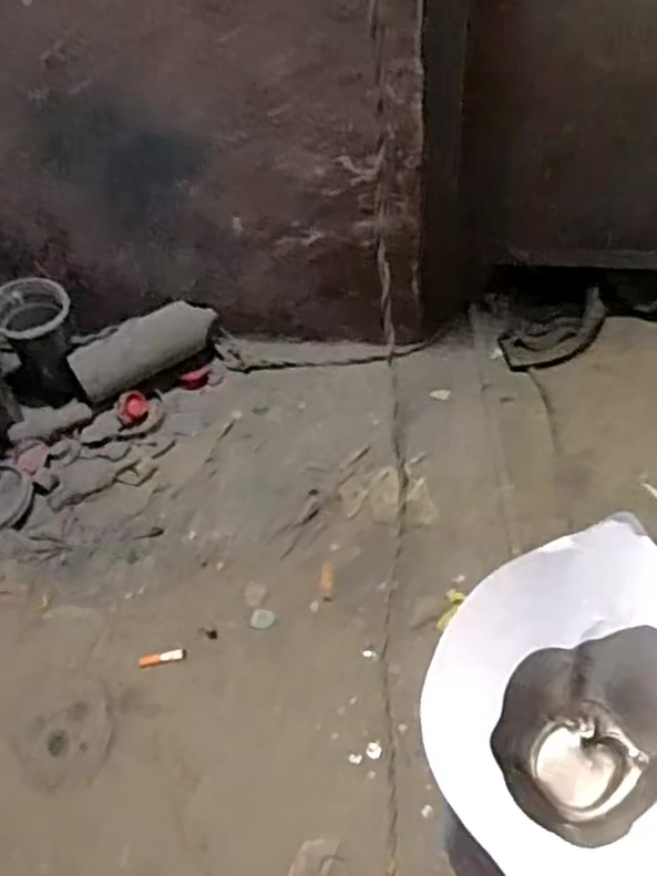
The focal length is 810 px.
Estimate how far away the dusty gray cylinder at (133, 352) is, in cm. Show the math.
Edges: (78, 382), (214, 311)
Real size ≈ 19.0 cm
Size in pixels = √((214 − 78)² + (382 − 311)²) = 153 px
Depth = focal length × real size / size in pixels = 810 × 19.0 / 153 = 100.6 cm
